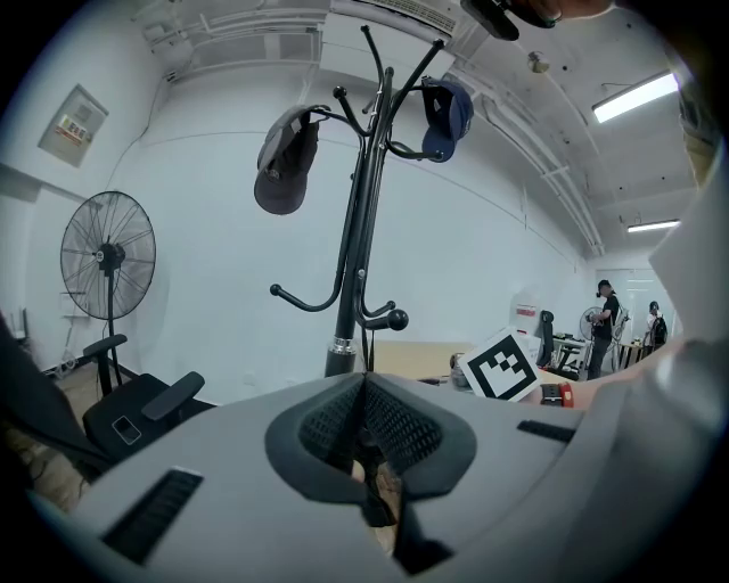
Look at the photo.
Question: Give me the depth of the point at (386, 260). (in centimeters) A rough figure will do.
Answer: 122 cm.

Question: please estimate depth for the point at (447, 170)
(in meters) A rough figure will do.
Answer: The depth is 1.35 m.

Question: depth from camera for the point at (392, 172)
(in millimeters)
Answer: Looks like 1235 mm.

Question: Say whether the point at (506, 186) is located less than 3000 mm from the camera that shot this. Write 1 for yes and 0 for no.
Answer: 1

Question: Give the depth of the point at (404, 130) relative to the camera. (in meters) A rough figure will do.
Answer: That's 1.25 m.

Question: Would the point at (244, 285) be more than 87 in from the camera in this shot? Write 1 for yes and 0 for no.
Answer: 0

